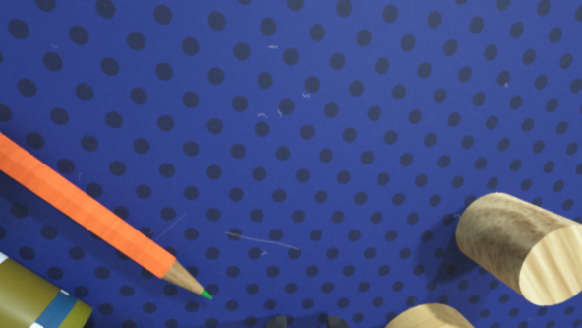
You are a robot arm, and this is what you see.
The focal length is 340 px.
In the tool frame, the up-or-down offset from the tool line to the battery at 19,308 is 2.8 centimetres up.
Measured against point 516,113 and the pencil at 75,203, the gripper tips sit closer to the pencil at 75,203.
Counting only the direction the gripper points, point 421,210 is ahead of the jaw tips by 0.6 centimetres.
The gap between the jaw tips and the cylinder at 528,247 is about 9.4 centimetres.
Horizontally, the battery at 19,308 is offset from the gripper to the left.
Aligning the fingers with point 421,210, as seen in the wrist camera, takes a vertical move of 5.2 centimetres up.
